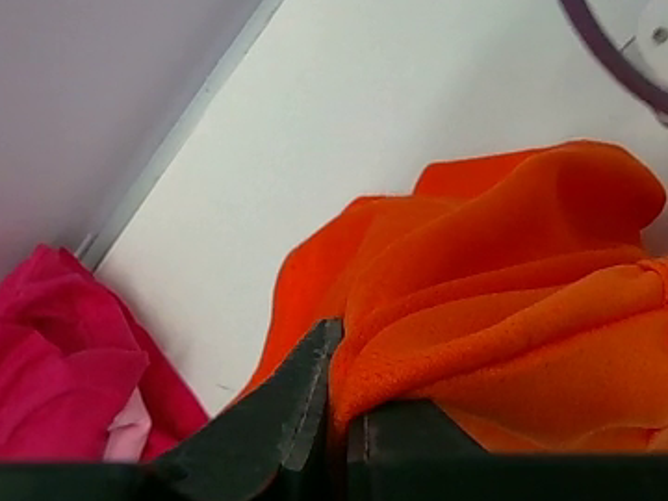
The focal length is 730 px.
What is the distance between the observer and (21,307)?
0.621 meters

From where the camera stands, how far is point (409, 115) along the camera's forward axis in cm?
58.2

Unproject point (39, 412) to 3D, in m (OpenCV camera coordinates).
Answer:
(-0.229, 0.127, 0.578)

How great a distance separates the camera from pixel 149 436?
616 millimetres

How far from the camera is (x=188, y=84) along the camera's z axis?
0.680 m

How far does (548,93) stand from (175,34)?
0.321 m

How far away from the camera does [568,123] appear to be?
522mm

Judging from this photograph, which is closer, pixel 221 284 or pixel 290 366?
pixel 290 366

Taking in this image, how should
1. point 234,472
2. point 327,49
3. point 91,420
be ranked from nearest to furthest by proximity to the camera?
point 234,472
point 91,420
point 327,49

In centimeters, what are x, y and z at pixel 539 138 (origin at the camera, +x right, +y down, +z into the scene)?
(15.2, -8.3, 53.1)

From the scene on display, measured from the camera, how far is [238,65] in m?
0.667

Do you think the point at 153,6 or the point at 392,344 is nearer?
the point at 392,344

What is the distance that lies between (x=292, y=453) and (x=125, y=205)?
664mm

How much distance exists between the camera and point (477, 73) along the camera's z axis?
22.00 inches

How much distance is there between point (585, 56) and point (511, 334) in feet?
1.477

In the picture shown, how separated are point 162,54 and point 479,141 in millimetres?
288

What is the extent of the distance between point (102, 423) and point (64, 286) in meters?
0.133

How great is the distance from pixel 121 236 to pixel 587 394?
0.631 metres

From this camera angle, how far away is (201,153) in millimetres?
675

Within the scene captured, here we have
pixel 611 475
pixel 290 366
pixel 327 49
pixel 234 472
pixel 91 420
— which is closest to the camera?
pixel 611 475

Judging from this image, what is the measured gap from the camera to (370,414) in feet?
0.316

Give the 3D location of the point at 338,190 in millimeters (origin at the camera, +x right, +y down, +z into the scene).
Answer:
(5, -50, 605)

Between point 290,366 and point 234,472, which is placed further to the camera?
point 290,366
